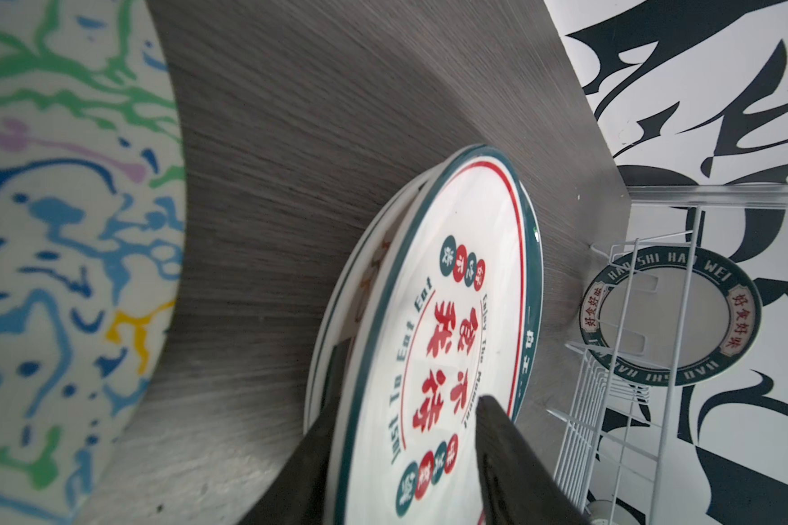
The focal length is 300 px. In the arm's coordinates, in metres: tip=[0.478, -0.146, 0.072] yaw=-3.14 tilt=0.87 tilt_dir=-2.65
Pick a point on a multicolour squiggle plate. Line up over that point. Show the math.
Multicolour squiggle plate: at (77, 207)
Going straight down, the gripper lands at: (376, 397)
Offset right in the image ≈ -0.066 m
Offset up in the image ≈ 0.061 m
Image right, in the arm's axes = (cos(yaw), sin(yaw)) = (cos(-3.14), sin(-3.14)) = (-1.000, -0.002)
Image up, in the arm's axes = (-sin(yaw), cos(yaw)) = (0.002, -1.000)
Move = offset right × image right + offset up × image up = -0.066 × (-1.000, -0.002) + 0.061 × (0.002, -1.000) = (0.066, -0.061) m
Goal = tip + move = (0.478, -0.146) + (0.066, -0.061) = (0.544, -0.207) m
Distance to move = √(0.066² + (-0.061)²) = 0.090 m
Lined up to begin with (within 0.02 m)? 0.090 ≥ 0.02, so no
